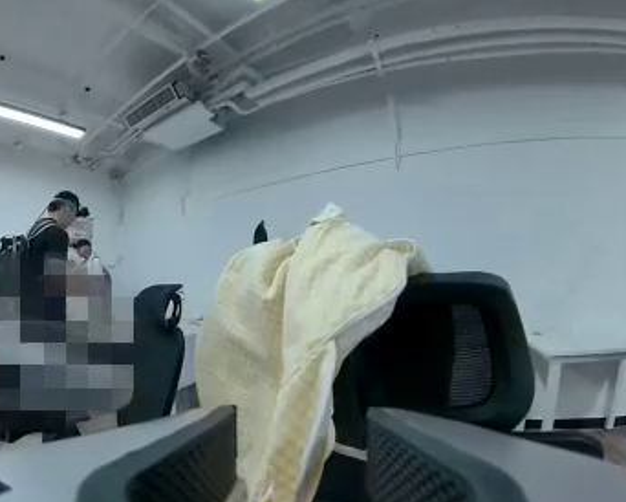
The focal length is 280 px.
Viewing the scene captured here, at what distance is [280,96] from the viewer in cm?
214.7

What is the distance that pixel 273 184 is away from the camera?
2619 mm

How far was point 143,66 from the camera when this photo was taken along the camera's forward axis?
2.30 m

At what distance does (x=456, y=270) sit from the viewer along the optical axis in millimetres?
1838

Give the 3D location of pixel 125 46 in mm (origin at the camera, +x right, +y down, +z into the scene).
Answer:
(-1760, -1978, 1985)

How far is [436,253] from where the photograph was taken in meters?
1.92

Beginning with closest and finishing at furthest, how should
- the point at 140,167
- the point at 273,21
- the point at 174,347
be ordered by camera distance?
the point at 174,347, the point at 273,21, the point at 140,167

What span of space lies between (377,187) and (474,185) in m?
0.73

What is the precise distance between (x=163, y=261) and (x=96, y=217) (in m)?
1.54

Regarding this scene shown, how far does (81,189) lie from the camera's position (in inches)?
130.90

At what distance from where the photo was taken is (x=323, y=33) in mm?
2200

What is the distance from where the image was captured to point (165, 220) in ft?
10.99

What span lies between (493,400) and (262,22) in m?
2.95

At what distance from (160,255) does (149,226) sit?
0.55 metres

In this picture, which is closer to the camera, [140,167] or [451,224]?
[451,224]

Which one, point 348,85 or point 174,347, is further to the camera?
point 348,85

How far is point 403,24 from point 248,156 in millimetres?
1966

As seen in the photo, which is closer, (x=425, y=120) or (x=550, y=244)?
(x=550, y=244)

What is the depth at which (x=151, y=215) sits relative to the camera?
3528 mm

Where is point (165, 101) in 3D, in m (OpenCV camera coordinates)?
(-1.362, -1.414, 2.227)

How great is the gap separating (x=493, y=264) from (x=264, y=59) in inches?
102.84

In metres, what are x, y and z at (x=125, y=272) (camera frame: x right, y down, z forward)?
(-2.907, 0.298, 3.751)

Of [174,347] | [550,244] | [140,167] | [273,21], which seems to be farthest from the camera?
[140,167]
